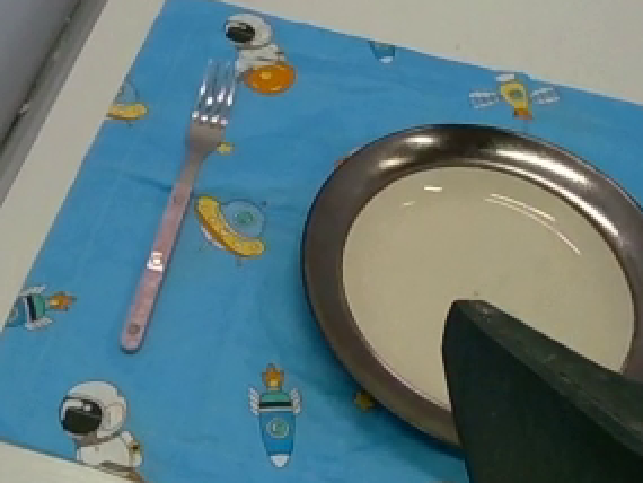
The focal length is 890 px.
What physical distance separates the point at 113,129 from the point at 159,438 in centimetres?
21.8

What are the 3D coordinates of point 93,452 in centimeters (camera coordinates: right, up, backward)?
(-12.0, -11.1, -45.8)

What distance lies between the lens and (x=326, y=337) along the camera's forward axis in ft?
1.58

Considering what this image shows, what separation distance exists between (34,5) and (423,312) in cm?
34.8

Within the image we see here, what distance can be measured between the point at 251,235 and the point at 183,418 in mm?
125

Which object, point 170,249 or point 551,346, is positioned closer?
point 551,346

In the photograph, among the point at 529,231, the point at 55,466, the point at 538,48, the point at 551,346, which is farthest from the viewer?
the point at 538,48

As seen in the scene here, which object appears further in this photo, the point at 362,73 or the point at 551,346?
the point at 362,73

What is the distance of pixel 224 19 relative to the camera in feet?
2.13

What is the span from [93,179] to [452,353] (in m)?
0.44

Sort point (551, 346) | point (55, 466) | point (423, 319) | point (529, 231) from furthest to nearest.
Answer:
point (529, 231)
point (423, 319)
point (55, 466)
point (551, 346)

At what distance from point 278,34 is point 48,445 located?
342 millimetres

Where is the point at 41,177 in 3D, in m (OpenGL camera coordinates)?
(-0.180, 0.041, -0.552)

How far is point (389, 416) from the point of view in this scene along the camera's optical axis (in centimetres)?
49.3

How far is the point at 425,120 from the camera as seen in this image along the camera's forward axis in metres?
0.61

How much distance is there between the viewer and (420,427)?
1.516 ft

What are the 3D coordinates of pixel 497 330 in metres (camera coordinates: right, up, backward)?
(0.024, -0.012, -0.127)

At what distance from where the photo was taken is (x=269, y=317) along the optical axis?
515 mm

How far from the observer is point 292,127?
1.958 feet

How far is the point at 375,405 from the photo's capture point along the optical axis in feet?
1.62

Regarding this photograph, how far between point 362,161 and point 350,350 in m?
0.13

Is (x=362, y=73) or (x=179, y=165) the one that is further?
(x=362, y=73)

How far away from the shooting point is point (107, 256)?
0.52 metres
